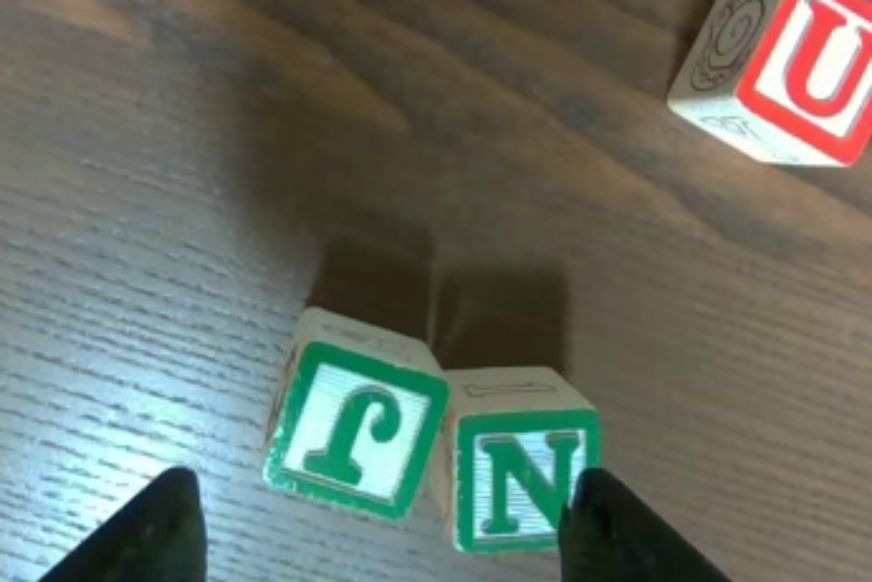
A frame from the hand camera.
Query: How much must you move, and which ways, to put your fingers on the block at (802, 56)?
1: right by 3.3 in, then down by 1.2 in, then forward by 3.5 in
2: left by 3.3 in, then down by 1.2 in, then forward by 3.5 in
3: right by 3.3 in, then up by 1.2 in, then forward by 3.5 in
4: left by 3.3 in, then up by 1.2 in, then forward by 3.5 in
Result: 3
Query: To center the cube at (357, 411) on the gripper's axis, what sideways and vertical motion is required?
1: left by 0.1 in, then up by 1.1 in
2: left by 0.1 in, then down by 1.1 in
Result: 2
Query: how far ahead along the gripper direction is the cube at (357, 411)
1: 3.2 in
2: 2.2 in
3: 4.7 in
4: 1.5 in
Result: 2
